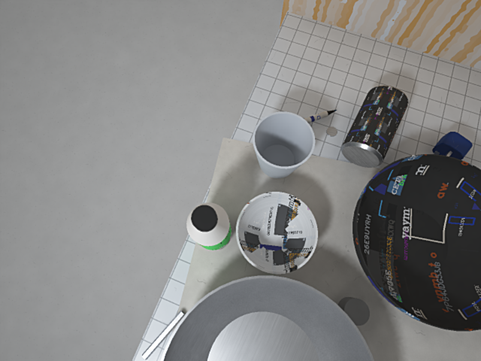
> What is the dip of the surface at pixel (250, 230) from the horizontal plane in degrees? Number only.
56
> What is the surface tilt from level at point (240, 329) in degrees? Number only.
0
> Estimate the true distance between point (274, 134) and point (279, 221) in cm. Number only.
13.9
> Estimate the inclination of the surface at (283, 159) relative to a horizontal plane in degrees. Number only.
0
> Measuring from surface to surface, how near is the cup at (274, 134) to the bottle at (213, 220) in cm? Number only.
8.7
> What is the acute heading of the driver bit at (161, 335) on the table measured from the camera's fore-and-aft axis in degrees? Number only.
43
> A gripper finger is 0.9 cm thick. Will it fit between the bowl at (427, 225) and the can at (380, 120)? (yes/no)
yes
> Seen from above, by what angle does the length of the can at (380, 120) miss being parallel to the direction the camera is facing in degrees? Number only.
30
